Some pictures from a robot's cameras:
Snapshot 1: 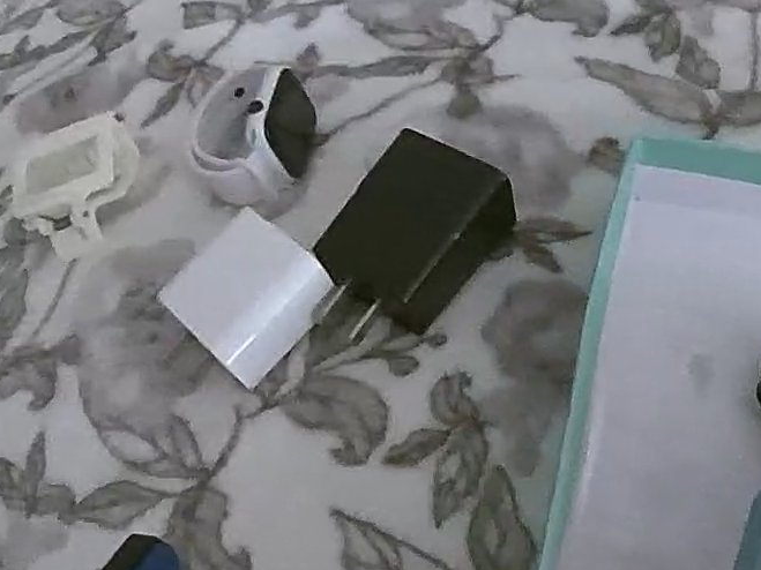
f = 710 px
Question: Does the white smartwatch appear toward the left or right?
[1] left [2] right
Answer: 1

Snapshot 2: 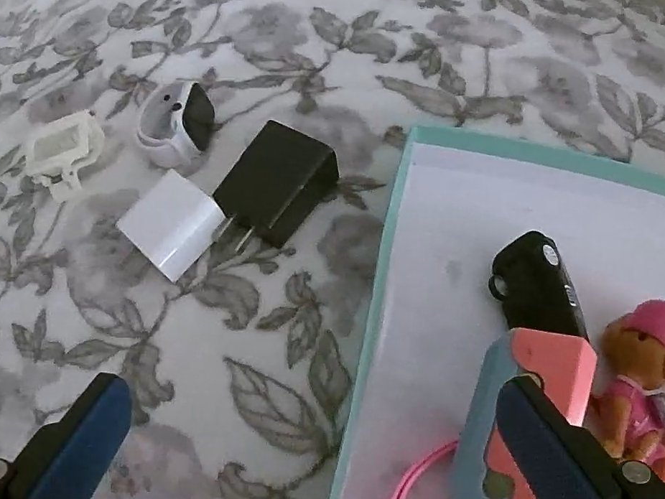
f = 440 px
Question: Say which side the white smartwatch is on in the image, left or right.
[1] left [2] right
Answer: 1

